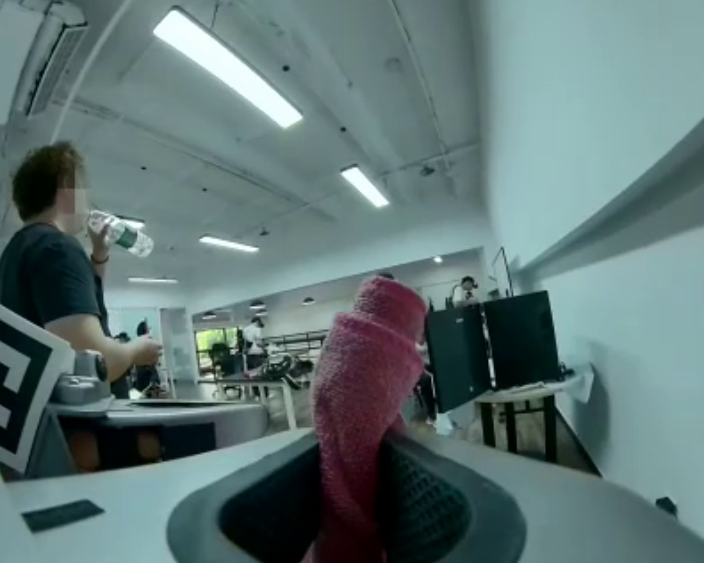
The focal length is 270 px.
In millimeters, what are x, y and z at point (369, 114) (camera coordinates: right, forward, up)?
(187, 2622, 1789)

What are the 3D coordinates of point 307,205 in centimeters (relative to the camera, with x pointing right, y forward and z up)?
(-75.0, 441.1, 128.0)

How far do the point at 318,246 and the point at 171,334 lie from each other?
345.8cm

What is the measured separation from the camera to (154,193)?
3.322m

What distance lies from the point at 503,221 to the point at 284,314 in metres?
3.936

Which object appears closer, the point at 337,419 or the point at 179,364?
the point at 337,419

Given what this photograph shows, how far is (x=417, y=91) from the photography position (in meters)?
2.306

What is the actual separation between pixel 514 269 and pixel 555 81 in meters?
2.316

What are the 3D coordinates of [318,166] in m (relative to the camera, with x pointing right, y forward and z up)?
(-0.462, 3.497, 1.570)

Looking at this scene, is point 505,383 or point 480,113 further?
point 480,113

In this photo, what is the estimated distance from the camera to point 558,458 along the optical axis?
1410 mm

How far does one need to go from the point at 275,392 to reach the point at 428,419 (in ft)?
9.028

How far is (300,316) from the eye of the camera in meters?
4.875

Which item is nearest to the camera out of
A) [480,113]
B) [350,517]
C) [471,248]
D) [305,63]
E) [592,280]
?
[350,517]

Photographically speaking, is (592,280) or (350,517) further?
(592,280)

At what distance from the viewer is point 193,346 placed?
472.0cm

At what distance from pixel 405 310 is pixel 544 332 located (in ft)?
4.954

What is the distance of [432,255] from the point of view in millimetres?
4461

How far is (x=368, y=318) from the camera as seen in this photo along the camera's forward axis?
10.3cm

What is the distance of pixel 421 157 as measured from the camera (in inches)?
134.82

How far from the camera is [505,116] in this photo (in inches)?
63.77

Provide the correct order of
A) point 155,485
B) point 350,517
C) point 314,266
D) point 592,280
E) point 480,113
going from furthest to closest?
1. point 314,266
2. point 480,113
3. point 592,280
4. point 350,517
5. point 155,485

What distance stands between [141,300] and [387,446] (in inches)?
251.61
